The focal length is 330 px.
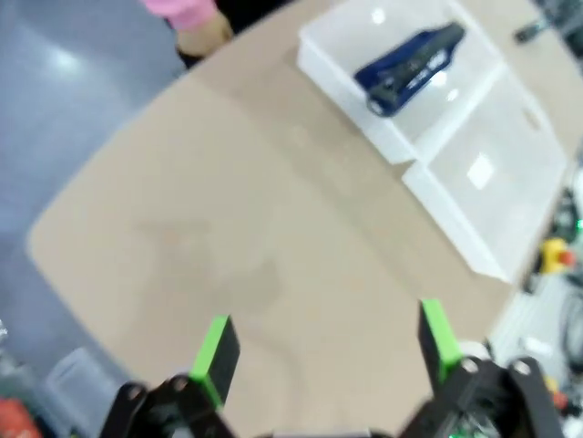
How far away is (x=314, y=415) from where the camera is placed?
0.392 metres

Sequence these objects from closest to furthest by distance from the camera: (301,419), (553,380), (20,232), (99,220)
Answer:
(99,220)
(301,419)
(553,380)
(20,232)

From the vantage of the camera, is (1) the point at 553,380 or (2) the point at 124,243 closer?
(2) the point at 124,243

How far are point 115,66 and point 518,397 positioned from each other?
5.354ft

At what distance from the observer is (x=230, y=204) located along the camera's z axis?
0.392 meters

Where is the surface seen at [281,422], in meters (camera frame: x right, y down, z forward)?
(-0.014, 0.261, 0.383)

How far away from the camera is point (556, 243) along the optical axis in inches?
24.56

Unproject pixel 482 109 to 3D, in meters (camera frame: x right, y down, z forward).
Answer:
(0.332, -0.201, 0.488)

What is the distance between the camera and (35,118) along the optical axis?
44.48 inches

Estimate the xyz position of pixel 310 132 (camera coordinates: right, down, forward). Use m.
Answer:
(0.023, -0.119, 0.419)

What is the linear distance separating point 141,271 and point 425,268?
37.8 cm

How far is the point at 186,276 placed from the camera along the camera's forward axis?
375 millimetres

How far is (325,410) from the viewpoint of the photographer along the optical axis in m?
0.396

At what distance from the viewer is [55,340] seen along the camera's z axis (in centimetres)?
109.7

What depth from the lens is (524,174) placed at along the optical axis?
502mm

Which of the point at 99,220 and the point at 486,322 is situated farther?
the point at 486,322

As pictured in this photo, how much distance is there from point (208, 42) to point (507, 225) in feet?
1.922

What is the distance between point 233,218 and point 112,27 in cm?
148.4

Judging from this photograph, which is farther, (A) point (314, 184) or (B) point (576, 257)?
(B) point (576, 257)

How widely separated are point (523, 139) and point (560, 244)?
33.8 centimetres

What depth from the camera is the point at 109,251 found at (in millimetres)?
357

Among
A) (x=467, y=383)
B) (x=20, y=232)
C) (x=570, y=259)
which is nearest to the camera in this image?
(x=467, y=383)

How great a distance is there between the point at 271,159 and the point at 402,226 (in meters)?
0.198
